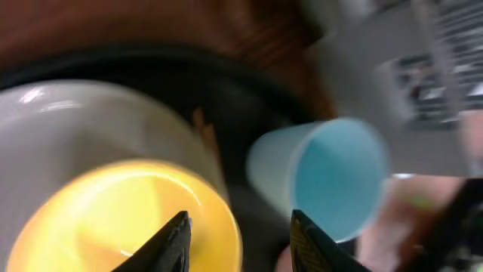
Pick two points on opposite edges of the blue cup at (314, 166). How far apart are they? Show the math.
Physical span ≈ 9.9 cm
Edge pixels: (257, 141), (383, 196)
Span in the image = √((383 − 257)² + (196 − 141)²) = 137 px
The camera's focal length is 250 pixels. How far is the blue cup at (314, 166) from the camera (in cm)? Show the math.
Depth = focal length × physical span ÷ span in the image = 250 × 9.9 ÷ 137 = 18.1 cm
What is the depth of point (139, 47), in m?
0.164
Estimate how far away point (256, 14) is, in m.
0.218
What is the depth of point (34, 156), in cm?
15.6
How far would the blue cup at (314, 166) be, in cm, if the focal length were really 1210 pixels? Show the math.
Depth = focal length × physical span ÷ span in the image = 1210 × 9.9 ÷ 137 = 87.4 cm
